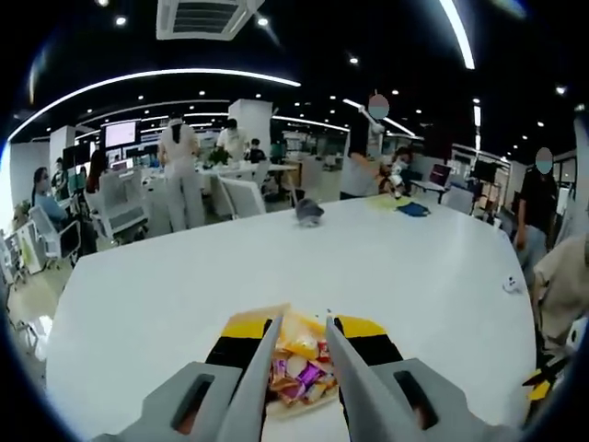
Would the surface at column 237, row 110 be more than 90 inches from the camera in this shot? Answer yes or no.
yes

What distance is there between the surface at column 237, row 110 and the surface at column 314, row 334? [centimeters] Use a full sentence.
The estimated distance from the surface at column 314, row 334 to the surface at column 237, row 110 is 560.5 centimeters.

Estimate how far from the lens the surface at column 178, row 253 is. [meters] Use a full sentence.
In this image, the depth of the surface at column 178, row 253 is roughly 0.527 meters.

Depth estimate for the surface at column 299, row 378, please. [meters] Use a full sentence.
Relative to the camera, the surface at column 299, row 378 sits at a depth of 0.211 meters.

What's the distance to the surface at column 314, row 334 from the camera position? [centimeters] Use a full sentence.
The distance from the camera to the surface at column 314, row 334 is 28.9 centimeters.

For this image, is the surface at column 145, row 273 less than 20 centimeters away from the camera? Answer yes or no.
no

